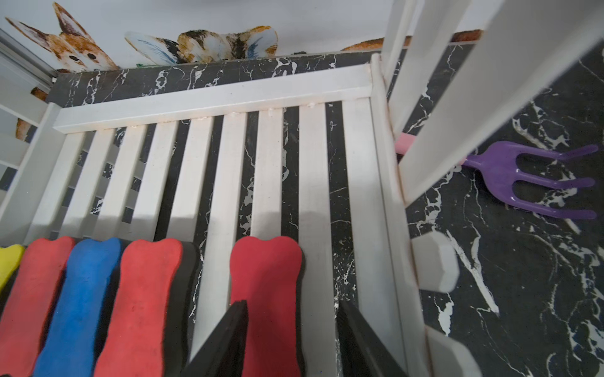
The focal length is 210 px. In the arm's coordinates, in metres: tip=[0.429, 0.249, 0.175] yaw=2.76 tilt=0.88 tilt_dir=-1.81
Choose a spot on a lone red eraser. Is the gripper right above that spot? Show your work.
Lone red eraser: at (266, 277)
Going straight down, the gripper lands at: (296, 309)
Error right in the picture ≈ -0.016 m
Error up in the picture ≈ 0.014 m
Picture right, in the arm's axes = (cos(yaw), sin(yaw)) = (cos(2.76), sin(2.76)) = (-0.928, 0.372)
Picture up, in the arm's axes = (-sin(yaw), cos(yaw)) = (-0.372, -0.928)
Move = error right × picture right + error up × picture up = -0.016 × (-0.928, 0.372) + 0.014 × (-0.372, -0.928) = (0.010, -0.019) m
Goal = tip + move = (0.429, 0.249) + (0.010, -0.019) = (0.439, 0.230) m
Distance to move = √(0.010² + (-0.019)²) = 0.021 m
Lined up (within 0.02 m)? 0.021 ≥ 0.02, so no
